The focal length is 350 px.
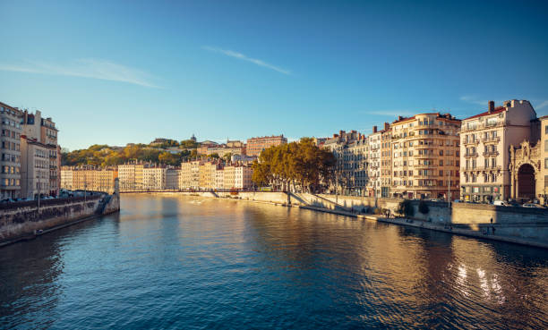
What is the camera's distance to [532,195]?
205ft

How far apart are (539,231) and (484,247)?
7.33 m

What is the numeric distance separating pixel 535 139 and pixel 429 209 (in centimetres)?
2335

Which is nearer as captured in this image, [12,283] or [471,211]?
[12,283]

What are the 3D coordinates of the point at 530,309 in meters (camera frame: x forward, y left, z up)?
(26.72, -19.69, -11.13)

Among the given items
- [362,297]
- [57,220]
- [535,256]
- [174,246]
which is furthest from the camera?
[57,220]

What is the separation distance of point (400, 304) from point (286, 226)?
139ft

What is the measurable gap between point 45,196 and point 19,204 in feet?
79.8

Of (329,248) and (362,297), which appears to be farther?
(329,248)

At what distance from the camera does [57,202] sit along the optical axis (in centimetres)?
6525

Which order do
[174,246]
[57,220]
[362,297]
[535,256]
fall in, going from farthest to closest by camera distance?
[57,220], [174,246], [535,256], [362,297]

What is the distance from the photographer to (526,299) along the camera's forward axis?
28641 millimetres

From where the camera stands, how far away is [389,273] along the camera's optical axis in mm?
36188

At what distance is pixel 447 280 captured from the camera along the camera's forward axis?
33406 mm

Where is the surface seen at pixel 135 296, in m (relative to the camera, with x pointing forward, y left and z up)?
(29.81, 11.85, -11.27)

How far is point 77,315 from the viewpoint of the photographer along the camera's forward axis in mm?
26156

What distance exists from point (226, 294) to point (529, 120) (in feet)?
221

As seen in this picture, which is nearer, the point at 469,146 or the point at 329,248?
the point at 329,248

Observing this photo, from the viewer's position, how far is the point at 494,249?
149 feet

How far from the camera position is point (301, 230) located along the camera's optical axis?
64.4m

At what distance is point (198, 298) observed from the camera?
29.6m

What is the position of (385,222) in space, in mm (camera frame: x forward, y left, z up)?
(71500, -22896, -11770)

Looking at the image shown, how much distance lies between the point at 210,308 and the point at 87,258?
2279cm
